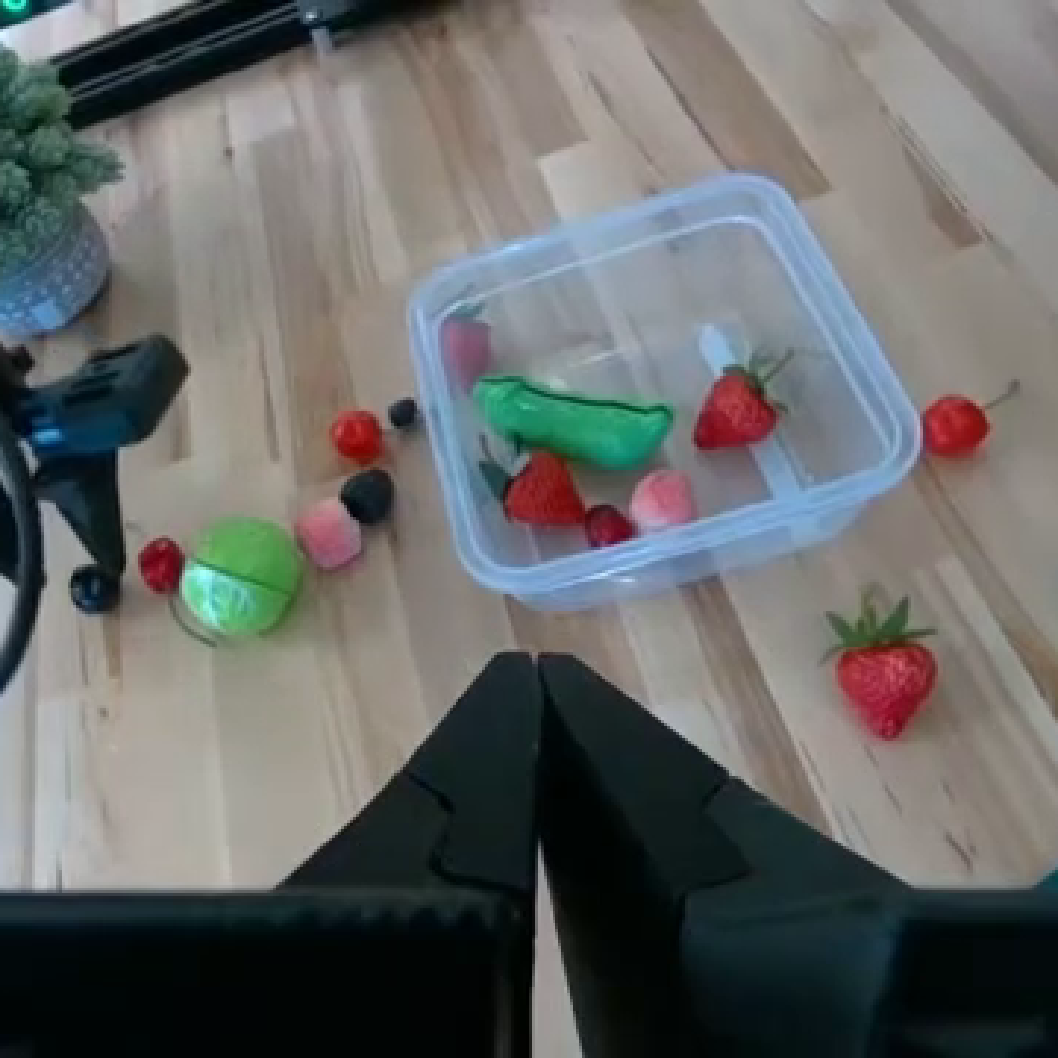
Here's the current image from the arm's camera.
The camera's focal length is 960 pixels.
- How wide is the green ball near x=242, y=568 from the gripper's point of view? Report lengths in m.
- 0.046 m
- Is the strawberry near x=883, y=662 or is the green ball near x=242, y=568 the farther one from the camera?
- the green ball
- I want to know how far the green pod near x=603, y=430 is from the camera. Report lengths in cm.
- 40.8 cm
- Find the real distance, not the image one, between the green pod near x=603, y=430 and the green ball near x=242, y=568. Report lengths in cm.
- 16.5 cm
